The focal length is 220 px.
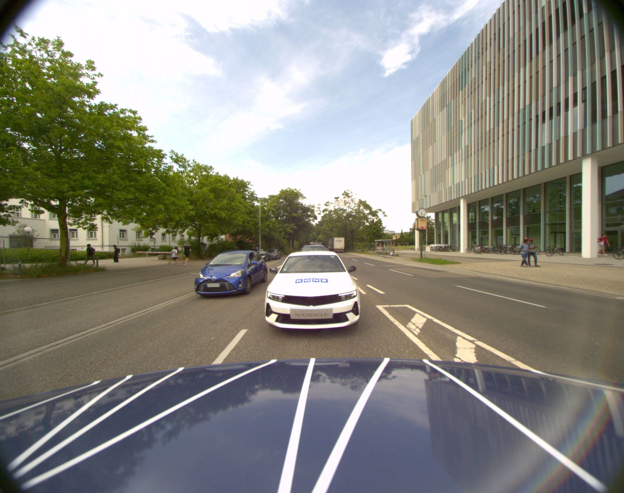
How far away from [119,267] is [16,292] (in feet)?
33.7

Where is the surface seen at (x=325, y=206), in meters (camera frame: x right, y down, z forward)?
(3.19, -11.10, 57.00)

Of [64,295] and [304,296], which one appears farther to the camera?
[64,295]

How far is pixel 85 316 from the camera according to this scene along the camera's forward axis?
5729mm

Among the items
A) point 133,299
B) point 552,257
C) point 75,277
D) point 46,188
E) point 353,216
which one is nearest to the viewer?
point 133,299

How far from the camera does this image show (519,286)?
357 inches

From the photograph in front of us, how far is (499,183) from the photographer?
25087 mm

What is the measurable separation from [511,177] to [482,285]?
71.2 ft

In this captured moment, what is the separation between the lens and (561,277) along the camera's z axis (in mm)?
10570

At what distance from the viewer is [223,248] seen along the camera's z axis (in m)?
31.9

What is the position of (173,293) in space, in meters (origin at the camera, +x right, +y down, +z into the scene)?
(-5.40, 1.72, 8.47)

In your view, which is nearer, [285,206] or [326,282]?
[326,282]

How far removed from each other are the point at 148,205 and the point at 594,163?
31868 mm

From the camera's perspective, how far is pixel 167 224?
87.9 feet

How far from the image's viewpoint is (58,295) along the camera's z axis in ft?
25.9

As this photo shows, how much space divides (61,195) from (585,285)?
23433mm

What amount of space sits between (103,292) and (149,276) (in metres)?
4.45

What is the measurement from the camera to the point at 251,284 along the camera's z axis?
7.88 m

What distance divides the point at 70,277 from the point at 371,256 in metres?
31.5

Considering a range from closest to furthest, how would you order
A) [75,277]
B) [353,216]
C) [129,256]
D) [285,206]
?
[75,277] < [129,256] < [285,206] < [353,216]

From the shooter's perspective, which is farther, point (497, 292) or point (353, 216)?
point (353, 216)

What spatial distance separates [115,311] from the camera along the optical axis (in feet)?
20.2

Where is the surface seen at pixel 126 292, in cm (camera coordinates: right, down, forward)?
(-740, 172, 868)
